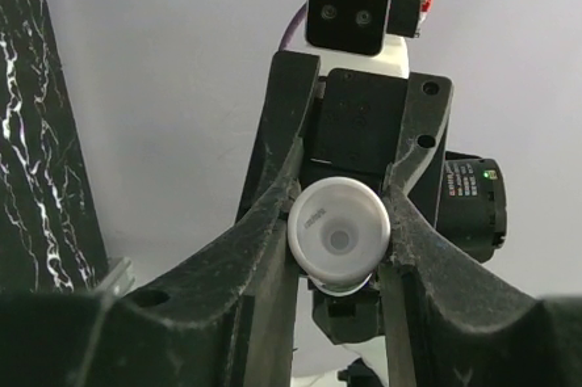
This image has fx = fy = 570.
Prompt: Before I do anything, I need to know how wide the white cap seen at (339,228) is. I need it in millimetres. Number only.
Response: 21

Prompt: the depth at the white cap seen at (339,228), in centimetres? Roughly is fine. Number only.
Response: 12

